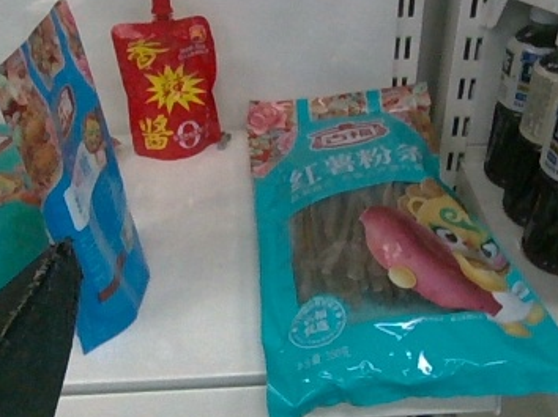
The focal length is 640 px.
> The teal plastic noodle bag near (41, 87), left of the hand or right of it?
Left
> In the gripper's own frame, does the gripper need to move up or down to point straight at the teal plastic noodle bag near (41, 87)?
Down
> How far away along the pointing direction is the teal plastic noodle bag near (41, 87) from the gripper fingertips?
27.5 cm
